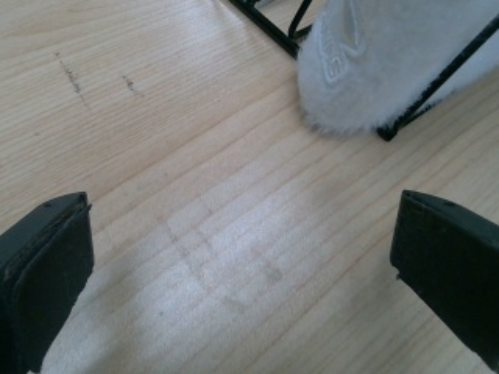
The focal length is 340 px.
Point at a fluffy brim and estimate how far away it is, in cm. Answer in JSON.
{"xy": [373, 74], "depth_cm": 11.8}
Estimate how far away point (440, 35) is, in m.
0.10
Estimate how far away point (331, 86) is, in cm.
12.9
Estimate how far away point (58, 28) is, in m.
0.17
